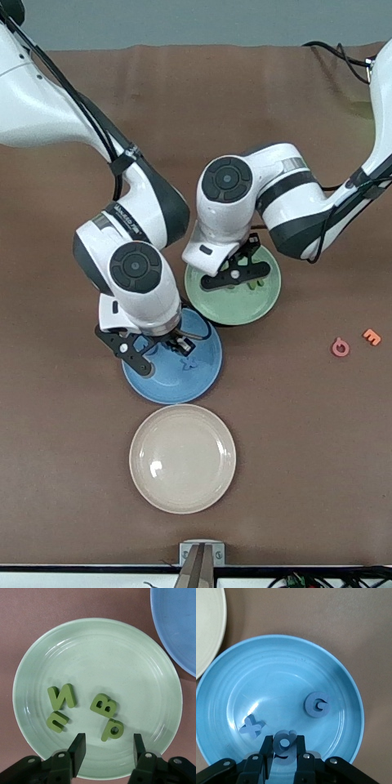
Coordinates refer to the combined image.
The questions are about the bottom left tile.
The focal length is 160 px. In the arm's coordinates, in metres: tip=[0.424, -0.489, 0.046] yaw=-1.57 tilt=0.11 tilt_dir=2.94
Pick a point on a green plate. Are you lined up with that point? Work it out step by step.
Green plate: at (93, 644)
Where the gripper would land: (111, 729)
Offset right in the image ≈ -0.019 m
Offset up in the image ≈ 0.107 m
Image right, in the arm's axes = (cos(yaw), sin(yaw)) = (cos(-1.57), sin(-1.57)) = (0.001, -1.000)
Image up, in the arm's axes = (-sin(yaw), cos(yaw)) = (1.000, 0.001)
Move = offset right × image right + offset up × image up = -0.019 × (0.001, -1.000) + 0.107 × (1.000, 0.001) = (0.107, 0.019) m
New position = tip + move = (0.424, -0.489) + (0.107, 0.019) = (0.531, -0.470) m
Distance to move = √(0.107² + 0.019²) = 0.109 m
Lined up (within 0.02 m)? 0.109 ≥ 0.02, so no
